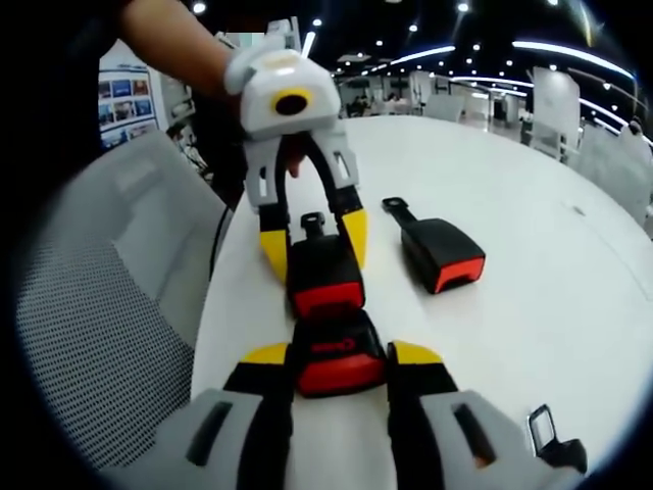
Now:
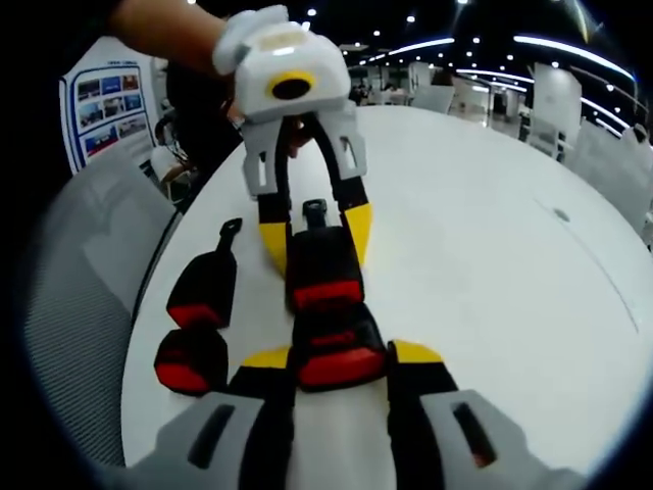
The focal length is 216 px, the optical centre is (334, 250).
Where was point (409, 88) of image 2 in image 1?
[411, 97]
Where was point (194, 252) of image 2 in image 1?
hidden
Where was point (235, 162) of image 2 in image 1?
hidden
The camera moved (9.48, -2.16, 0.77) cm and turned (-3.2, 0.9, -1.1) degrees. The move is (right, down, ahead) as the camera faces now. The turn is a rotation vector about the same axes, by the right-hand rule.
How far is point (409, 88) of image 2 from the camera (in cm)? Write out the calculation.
Same point in image 1: (411, 97)
Lens distortion: too large to triangulate
Depth ≈ 421.7 cm
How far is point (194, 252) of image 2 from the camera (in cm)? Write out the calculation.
Same point in image 1: hidden, so can't triangulate
Depth ≈ 22.0 cm
